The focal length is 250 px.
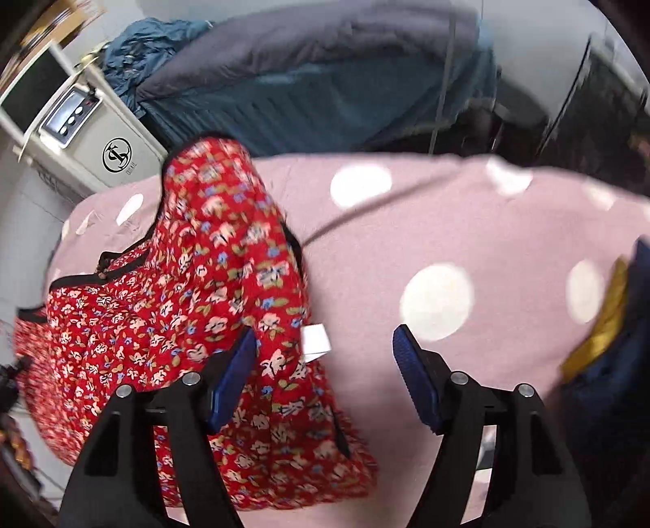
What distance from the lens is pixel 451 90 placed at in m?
0.46

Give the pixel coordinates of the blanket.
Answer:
(466, 228)

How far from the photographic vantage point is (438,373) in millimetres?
80

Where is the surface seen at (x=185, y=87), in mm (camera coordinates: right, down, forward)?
(-568, -730, 716)

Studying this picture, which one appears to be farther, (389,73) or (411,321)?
(389,73)

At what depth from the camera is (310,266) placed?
25.3 centimetres

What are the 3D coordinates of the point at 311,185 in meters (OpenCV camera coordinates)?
(-0.013, -0.092, 0.283)

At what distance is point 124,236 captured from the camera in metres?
0.32

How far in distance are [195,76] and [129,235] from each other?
0.77 m

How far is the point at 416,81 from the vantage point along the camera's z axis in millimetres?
469

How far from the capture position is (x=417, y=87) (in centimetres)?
48.9

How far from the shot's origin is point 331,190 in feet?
0.91

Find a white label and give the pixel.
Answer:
[316,340]

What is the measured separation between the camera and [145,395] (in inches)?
2.55

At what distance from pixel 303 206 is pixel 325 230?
4.0 cm

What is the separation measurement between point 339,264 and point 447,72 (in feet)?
1.84

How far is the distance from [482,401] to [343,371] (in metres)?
0.16

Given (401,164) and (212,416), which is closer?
(212,416)

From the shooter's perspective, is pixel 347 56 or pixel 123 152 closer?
pixel 347 56
